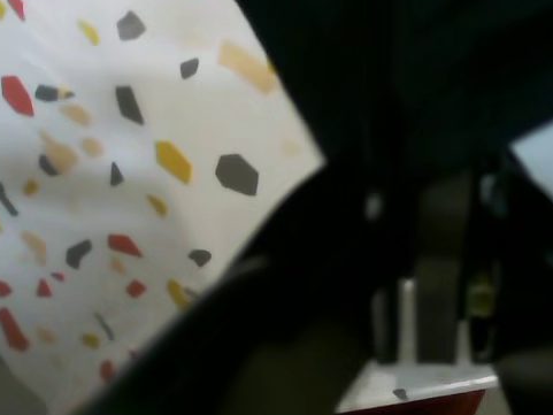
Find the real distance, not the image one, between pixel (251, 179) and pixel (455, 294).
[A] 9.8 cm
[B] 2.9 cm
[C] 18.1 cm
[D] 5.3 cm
A
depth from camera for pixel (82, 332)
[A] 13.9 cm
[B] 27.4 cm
B
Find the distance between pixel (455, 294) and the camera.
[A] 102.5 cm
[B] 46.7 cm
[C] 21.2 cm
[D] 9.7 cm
D
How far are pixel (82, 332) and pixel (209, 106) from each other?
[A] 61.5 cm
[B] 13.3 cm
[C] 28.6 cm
B
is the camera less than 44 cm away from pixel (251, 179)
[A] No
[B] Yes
B
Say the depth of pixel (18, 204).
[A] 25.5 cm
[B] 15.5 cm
A
